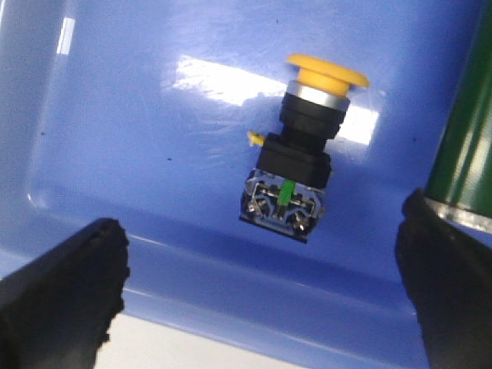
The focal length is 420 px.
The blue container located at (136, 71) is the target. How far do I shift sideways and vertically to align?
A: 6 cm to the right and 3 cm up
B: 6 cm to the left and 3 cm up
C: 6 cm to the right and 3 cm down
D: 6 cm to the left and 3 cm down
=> B
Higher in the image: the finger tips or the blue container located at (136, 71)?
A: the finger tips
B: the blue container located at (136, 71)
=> B
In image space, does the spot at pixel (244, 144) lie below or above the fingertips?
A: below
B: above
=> B
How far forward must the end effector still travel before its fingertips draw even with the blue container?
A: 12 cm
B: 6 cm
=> A
